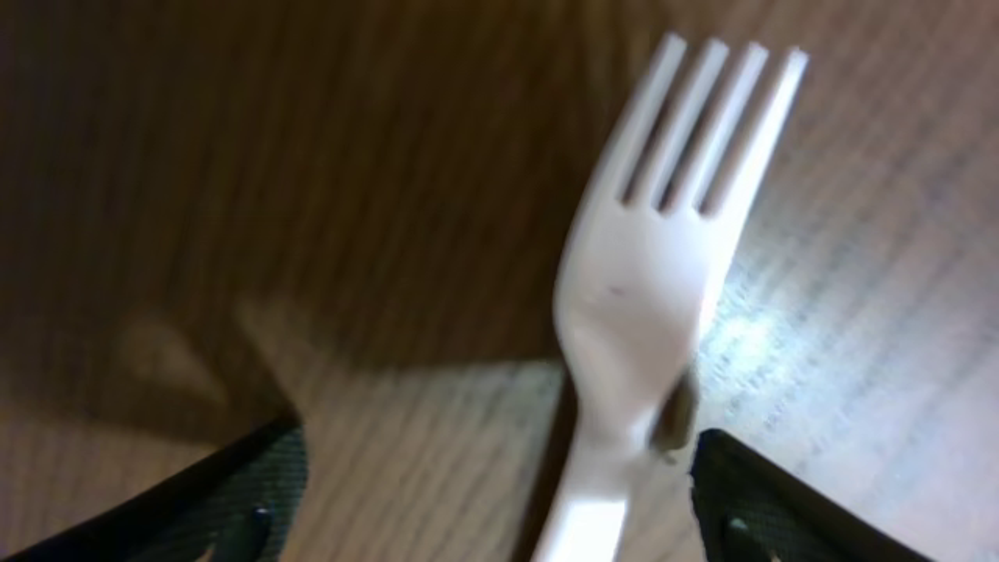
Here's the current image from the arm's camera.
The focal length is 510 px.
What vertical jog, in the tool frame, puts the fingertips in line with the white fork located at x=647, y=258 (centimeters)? up by 4.0
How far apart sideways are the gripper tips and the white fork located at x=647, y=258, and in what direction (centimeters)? right by 2.5
